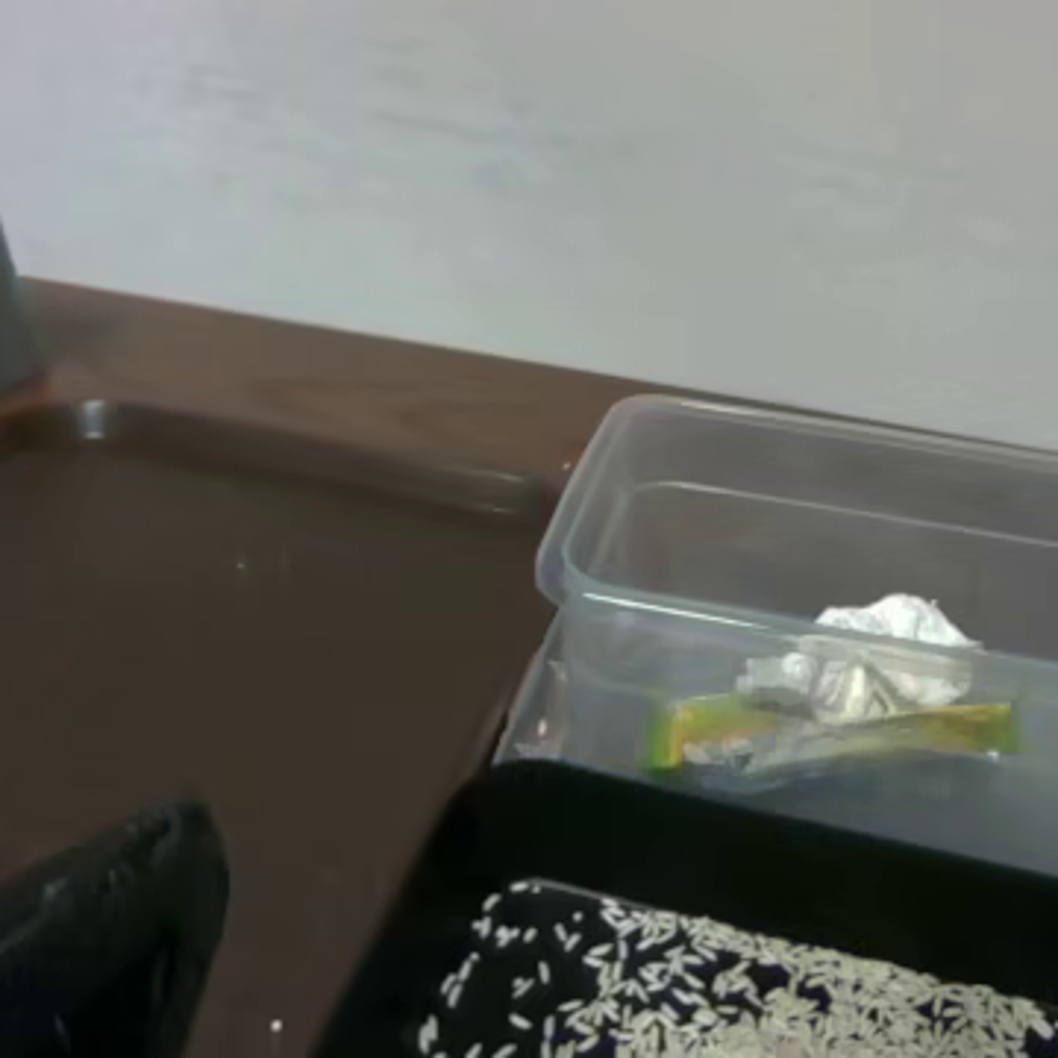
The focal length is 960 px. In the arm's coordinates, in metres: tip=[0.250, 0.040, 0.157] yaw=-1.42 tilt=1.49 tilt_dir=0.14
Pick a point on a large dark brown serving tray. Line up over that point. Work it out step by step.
Large dark brown serving tray: pixel (136, 606)
Spot straight below the gripper: below the picture
Gap right in the picture ≈ -0.200 m
Gap up in the picture ≈ 0.241 m
Picture right, in the arm's axes = (cos(yaw), sin(yaw)) = (cos(-1.42), sin(-1.42)) = (0.150, -0.989)
Picture up, in the arm's axes = (-sin(yaw), cos(yaw)) = (0.989, 0.150)
Move = gap right · picture right + gap up · picture up = -0.200 · (0.150, -0.989) + 0.241 · (0.989, 0.150) = (0.208, 0.234) m
New position = tip + move = (0.250, 0.040) + (0.208, 0.234) = (0.458, 0.274) m
Distance to move = √(0.208² + 0.234²) = 0.313 m
Lined up to begin with (within 0.02 m)? 0.313 ≥ 0.02, so no
